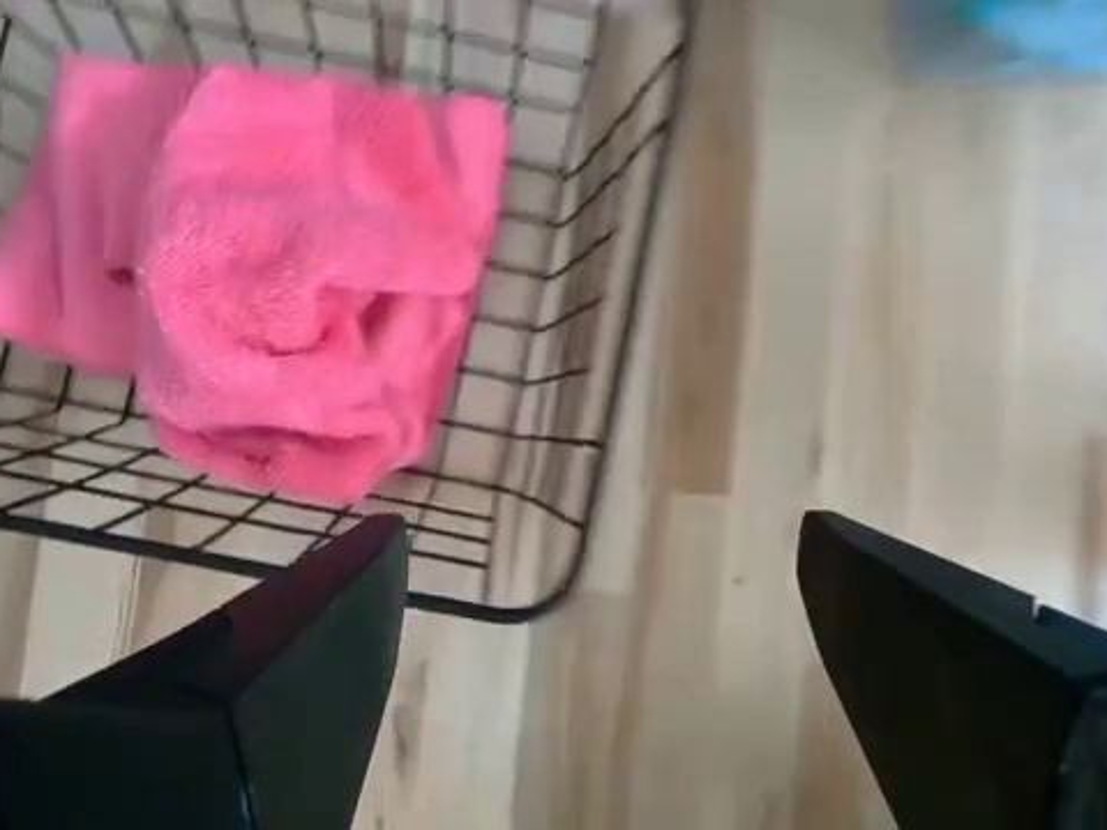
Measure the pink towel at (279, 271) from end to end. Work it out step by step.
Real size ≈ 19.5 cm
Edges: (12, 208), (470, 316)
Size in pixels = √((470 - 12)² + (316 - 208)²) = 471 px
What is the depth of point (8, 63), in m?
0.337
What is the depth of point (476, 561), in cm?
34.2
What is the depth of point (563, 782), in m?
0.338
